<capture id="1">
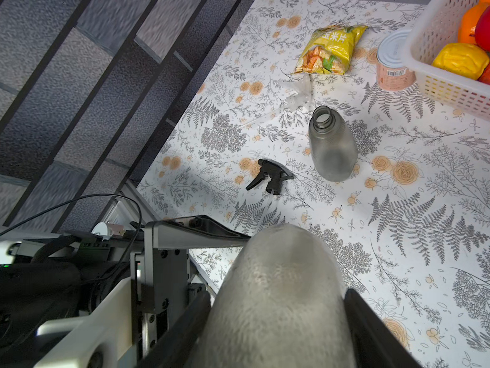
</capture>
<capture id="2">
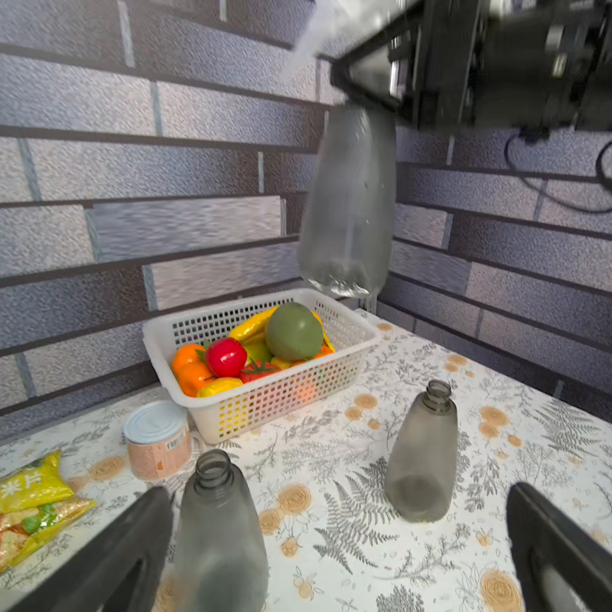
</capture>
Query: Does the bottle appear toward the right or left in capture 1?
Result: right
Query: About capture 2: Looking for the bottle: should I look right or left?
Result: right
